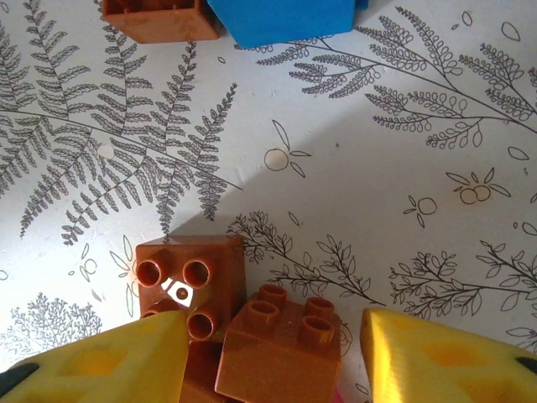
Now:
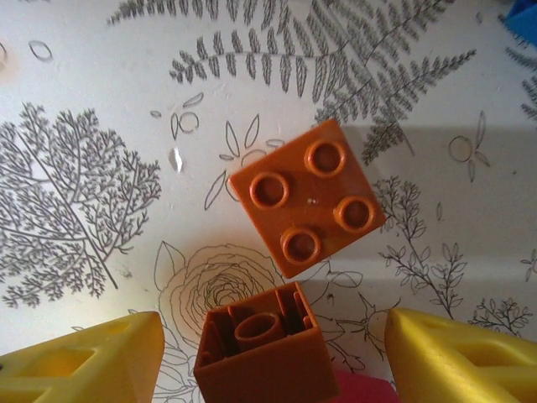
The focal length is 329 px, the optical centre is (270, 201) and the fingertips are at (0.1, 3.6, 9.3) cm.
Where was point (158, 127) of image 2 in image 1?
[76, 280]
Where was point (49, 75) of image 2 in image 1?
[12, 286]
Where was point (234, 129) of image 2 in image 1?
[116, 253]
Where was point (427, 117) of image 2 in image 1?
[233, 156]
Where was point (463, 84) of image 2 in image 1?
[243, 112]
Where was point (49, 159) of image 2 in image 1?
[37, 335]
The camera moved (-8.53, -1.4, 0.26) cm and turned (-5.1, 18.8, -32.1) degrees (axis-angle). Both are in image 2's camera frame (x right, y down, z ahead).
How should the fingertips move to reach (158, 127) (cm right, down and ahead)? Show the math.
In image 1: (76, 280)
Lens distortion: small
With the camera's turn undone = (76, 280) rotated by (5.1, -18.8, 32.1) degrees = (-116, 83)
Parallax in x = -116 - 158 = -274 px
Pixels from centre = -116 - 270 = -386 px
Depth = (focal length · move right - pixels from centre · move ahead) / parallax = (329 · (-8.53) - (-386) · 0.26) / (-274) = (-2806.37 - (-100.36)) / (-274) = -2706.01 / (-274) = 9.9 cm
Right of the camera = (x - centre x) · depth / focal length = (158 - 270) · 9.9 / 329 = -3.4 cm
Down from the camera = (y - centre y) · depth / focal length = (127 - 201) · 9.9 / 329 = -2.2 cm
Offset = (right, down, depth) - fingertips = (-3.4, -2.2, 9.9) - (0.1, 3.6, 9.3) = (-3.5, -5.8, 0.6) cm
If I closed now, would that point be between the fingertips? no
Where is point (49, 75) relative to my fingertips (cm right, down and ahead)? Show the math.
In image 1: (12, 286)
Lens distortion: small
With the camera's turn undone = (12, 286) rotated by (5.1, -18.8, 32.1) degrees = (-232, 32)
Parallax in x = -232 - 49 = -281 px
Pixels from centre = -232 - 270 = -502 px
Depth = (focal length · move right - pixels from centre · move ahead) / parallax = (329 · (-8.53) - (-502) · 0.26) / (-281) = (-2806.37 - (-130.52)) / (-281) = -2675.85 / (-281) = 9.5 cm
Right of the camera = (x - centre x) · depth / focal length = (49 - 270) · 9.5 / 329 = -6.4 cm
Down from the camera = (y - centre y) · depth / focal length = (75 - 201) · 9.5 / 329 = -3.6 cm
Offset = (right, down, depth) - fingertips = (-6.4, -3.6, 9.5) - (0.1, 3.6, 9.3) = (-6.5, -7.2, 0.2) cm
If I closed now, would that point be between the fingertips? no
